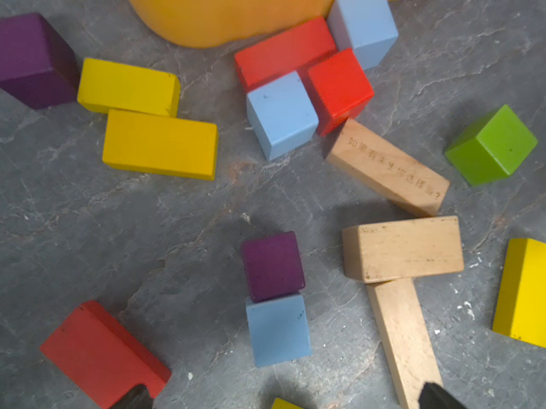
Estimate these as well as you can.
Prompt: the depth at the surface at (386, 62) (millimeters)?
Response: 200 mm

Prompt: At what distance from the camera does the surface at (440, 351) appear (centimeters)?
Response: 17.7 cm

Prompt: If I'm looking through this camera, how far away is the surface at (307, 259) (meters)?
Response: 0.178 m

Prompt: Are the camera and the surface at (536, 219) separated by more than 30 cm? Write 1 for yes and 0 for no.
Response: 0

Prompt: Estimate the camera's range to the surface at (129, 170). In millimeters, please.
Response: 177 mm

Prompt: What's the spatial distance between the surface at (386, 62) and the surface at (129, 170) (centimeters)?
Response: 17.9 cm

